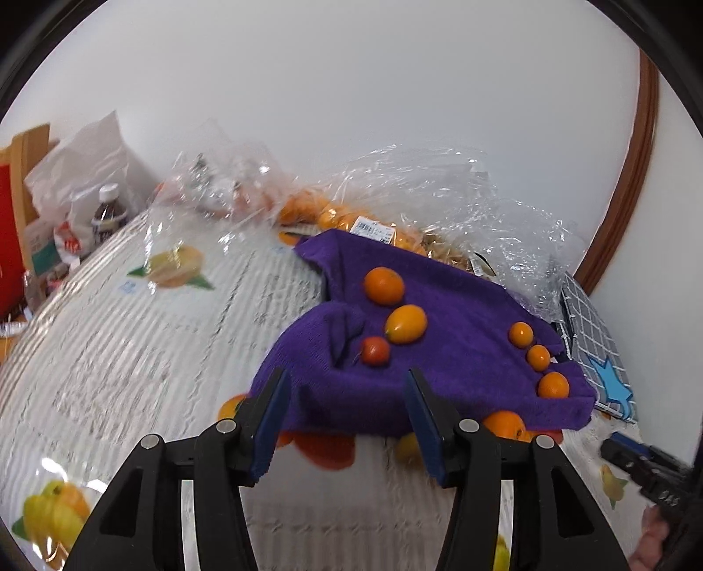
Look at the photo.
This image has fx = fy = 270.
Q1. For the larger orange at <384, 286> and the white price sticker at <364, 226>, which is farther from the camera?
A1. The white price sticker

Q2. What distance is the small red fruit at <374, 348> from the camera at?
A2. About 19.1 centimeters

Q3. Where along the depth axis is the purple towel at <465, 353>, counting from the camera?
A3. About 25.1 centimeters

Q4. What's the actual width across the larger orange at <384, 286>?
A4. About 4.2 centimeters

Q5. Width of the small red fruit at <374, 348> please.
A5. About 2.1 centimeters

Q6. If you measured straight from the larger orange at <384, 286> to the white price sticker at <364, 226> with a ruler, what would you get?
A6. About 14.9 centimeters

